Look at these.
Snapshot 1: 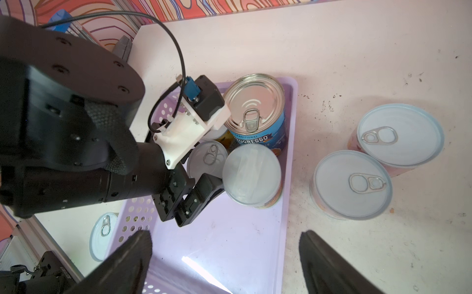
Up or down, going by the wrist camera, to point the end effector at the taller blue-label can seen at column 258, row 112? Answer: up
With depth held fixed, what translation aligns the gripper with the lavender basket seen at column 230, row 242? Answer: 0.2 centimeters to the right and 16.6 centimeters down
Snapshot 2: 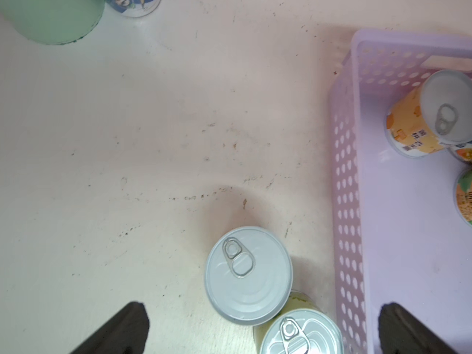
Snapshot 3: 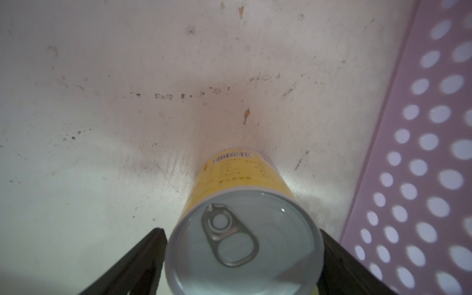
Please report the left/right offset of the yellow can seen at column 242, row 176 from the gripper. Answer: 0.3 centimeters to the right
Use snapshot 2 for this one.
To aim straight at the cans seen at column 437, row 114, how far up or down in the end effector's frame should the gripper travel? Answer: 2.9 centimeters up
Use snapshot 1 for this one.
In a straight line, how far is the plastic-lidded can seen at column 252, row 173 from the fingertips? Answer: around 12.2 centimeters
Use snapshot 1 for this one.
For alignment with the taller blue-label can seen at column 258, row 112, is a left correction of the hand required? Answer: no
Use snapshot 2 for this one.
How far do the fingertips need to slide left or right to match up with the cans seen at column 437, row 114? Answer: 17.9 centimeters to the right
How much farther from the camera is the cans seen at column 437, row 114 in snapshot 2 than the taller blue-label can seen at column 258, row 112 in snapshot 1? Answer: 3.9 centimeters
